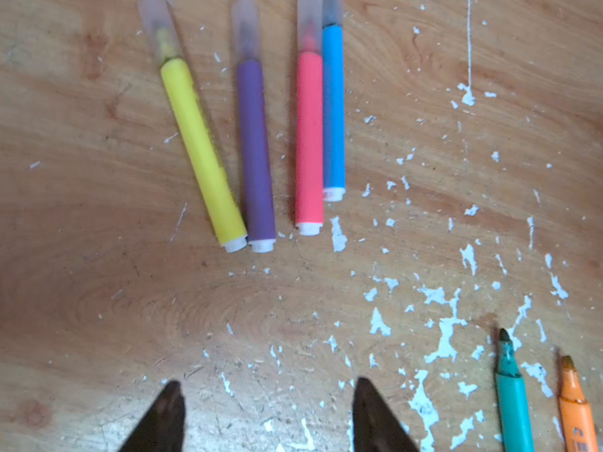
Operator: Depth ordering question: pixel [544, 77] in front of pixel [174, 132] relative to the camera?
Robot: no
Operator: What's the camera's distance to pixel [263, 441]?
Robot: approx. 0.183 m
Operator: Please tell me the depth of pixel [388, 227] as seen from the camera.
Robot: approx. 0.220 m
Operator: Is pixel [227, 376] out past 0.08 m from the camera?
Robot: yes
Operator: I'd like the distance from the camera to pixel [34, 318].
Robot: approx. 0.146 m
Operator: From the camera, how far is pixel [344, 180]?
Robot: approx. 0.211 m
